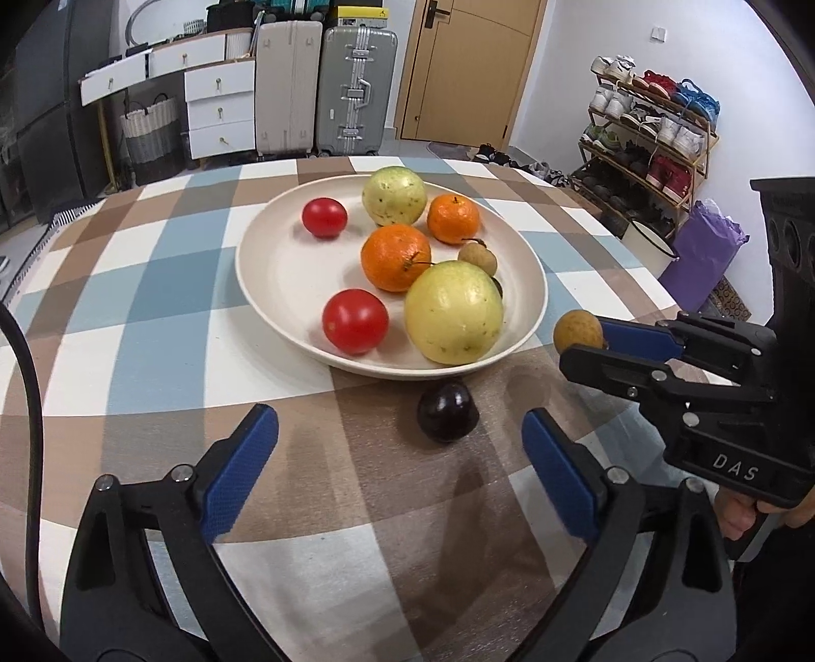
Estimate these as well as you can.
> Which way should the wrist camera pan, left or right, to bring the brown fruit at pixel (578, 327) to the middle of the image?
right
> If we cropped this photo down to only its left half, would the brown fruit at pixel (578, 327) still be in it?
no
